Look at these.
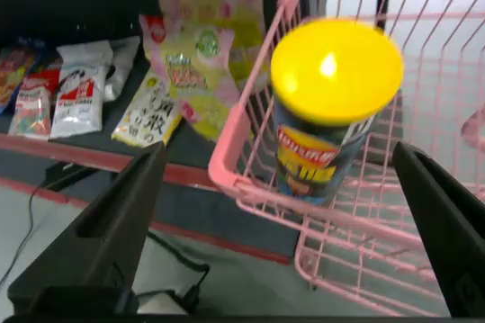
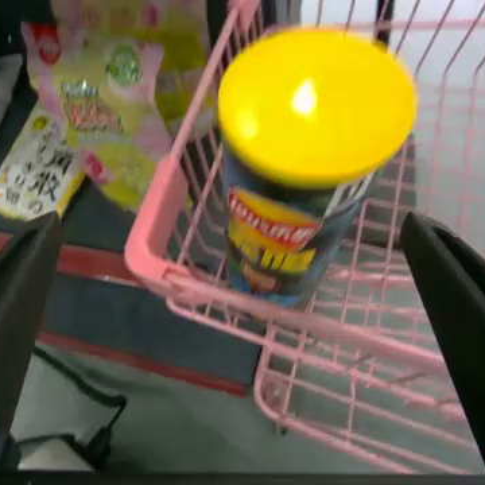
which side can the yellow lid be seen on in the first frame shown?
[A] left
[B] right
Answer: [B] right
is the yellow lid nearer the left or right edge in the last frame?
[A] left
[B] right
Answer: [B] right
